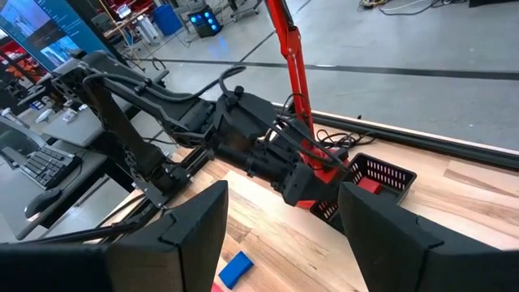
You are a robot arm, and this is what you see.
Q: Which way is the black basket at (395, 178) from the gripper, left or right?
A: Right
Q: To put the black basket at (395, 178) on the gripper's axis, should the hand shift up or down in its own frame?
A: Down
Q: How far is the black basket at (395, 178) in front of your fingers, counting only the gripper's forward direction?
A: 32.6 centimetres
